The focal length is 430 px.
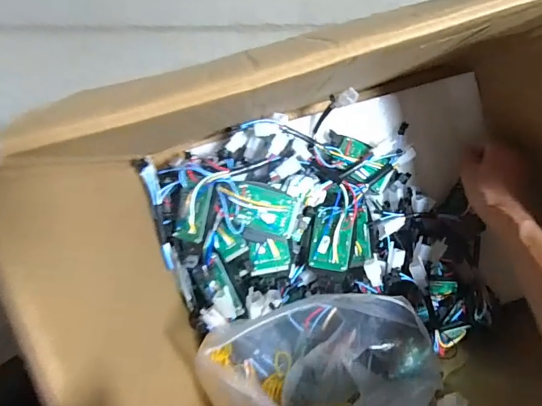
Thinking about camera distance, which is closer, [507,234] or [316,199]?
[507,234]

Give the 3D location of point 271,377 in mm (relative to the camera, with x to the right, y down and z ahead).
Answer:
(5, 206, 543)

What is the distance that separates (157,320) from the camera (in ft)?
1.630

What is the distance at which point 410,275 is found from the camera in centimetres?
53.0

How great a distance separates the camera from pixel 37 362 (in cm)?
28.0

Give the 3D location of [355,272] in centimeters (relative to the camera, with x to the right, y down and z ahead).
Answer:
(11.1, 8.8, 55.1)

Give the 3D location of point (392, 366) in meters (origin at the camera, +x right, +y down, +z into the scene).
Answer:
(0.150, 0.197, 0.527)

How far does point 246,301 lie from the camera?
53.9cm

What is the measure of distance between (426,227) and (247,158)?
26.0cm

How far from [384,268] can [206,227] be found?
225 millimetres

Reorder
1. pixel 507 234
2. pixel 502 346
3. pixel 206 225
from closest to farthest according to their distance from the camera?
pixel 507 234
pixel 206 225
pixel 502 346

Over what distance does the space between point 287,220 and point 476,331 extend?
0.318 metres

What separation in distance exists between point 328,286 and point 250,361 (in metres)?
0.127

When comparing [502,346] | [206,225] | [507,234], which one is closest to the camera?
[507,234]

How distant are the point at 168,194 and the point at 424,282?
1.107 feet

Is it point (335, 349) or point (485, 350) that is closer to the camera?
point (335, 349)

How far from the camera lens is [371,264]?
530 mm

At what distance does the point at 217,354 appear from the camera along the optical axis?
1.756ft

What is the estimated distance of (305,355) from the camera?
0.564 m

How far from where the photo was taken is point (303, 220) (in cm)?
57.7

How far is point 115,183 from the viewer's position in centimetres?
50.5

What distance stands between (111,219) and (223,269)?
0.475ft

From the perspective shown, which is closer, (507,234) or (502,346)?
(507,234)
